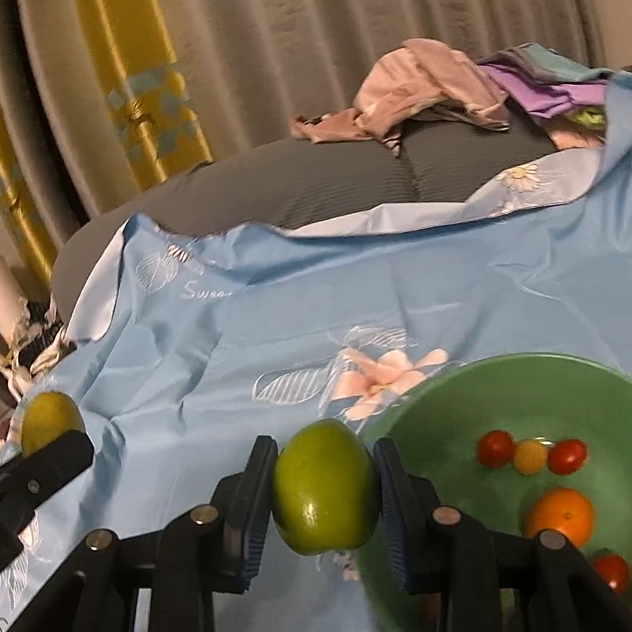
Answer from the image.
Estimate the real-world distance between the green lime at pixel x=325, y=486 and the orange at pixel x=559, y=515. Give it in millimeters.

162 millimeters

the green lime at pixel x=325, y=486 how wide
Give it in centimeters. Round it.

3 centimeters

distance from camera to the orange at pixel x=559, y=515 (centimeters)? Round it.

16 centimeters

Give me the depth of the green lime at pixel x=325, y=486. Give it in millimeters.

95 millimeters

